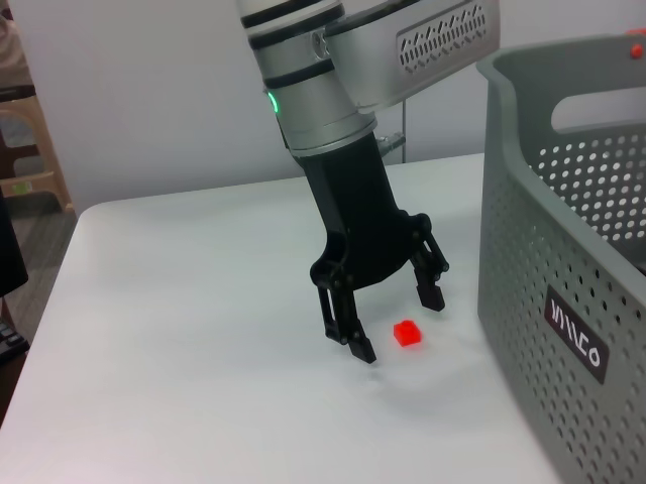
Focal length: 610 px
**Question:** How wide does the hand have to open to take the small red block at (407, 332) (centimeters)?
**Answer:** 1.8 cm.

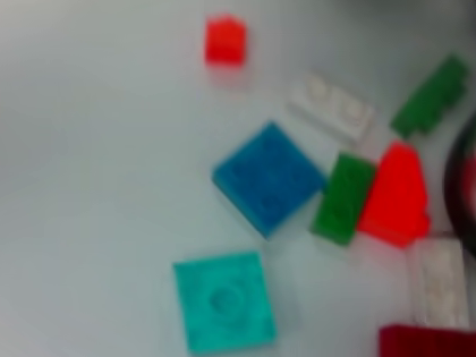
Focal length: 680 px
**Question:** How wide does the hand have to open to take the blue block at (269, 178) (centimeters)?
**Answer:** 3.0 cm.

